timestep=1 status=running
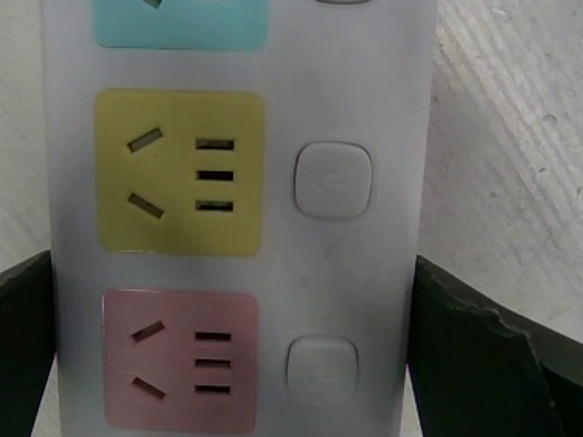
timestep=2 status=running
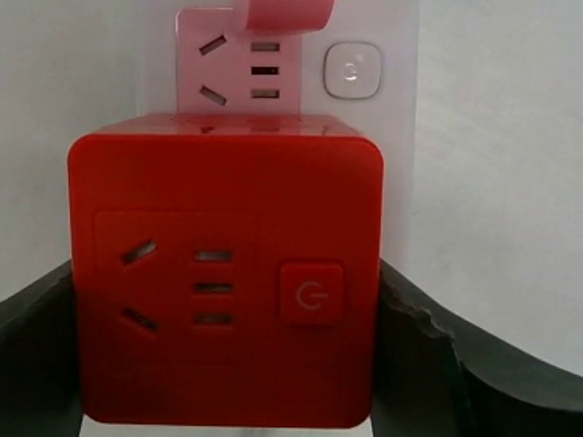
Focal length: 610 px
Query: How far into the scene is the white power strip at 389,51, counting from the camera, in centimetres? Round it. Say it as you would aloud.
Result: Nineteen centimetres.
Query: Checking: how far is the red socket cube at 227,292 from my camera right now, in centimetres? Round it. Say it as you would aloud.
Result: Eleven centimetres.
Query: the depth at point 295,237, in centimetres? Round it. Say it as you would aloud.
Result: Eleven centimetres.
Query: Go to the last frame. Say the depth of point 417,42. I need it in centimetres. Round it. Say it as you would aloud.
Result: Nineteen centimetres.
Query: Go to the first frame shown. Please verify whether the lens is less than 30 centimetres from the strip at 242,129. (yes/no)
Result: Yes.
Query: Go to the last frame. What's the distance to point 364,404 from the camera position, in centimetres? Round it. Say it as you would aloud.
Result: Twelve centimetres.
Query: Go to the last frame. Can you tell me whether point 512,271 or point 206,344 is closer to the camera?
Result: Point 206,344.
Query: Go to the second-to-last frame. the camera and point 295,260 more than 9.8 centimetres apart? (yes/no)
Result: Yes.
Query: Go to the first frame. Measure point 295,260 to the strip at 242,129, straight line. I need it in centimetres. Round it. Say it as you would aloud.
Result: Three centimetres.
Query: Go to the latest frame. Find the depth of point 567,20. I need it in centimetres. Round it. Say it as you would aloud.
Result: Twenty centimetres.
